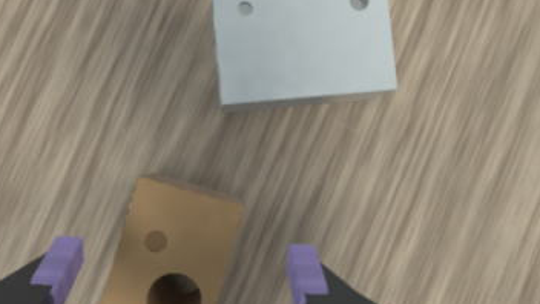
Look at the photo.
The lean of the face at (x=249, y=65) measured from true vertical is 90 degrees.
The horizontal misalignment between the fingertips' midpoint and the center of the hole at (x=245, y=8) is 4in.
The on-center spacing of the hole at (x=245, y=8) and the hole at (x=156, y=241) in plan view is 4in.
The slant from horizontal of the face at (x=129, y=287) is 0 degrees.
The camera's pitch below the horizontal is 84 degrees.
